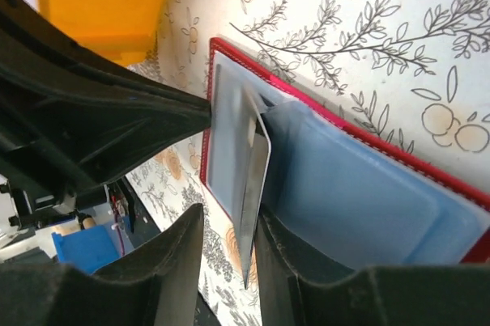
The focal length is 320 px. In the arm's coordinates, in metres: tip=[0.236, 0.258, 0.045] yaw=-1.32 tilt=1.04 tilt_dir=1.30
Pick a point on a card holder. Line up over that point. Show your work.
Card holder: at (355, 204)
Going straight down, the gripper lands at: (251, 202)
Offset right in the image ≈ 0.048 m
Offset up in the image ≈ 0.020 m
Image right, in the arm's axes = (cos(yaw), sin(yaw)) = (cos(-1.32), sin(-1.32)) = (0.248, -0.969)
Image up, in the arm's axes = (-sin(yaw), cos(yaw)) = (0.969, 0.248)
Move = offset right × image right + offset up × image up = 0.048 × (0.248, -0.969) + 0.020 × (0.969, 0.248) = (0.031, -0.042) m
Target = tip + move = (0.236, 0.258) + (0.031, -0.042) = (0.267, 0.216) m
Length of the move = √(0.031² + (-0.042)²) = 0.052 m
Lined up before moving (within 0.02 m)? 0.052 ≥ 0.02, so no
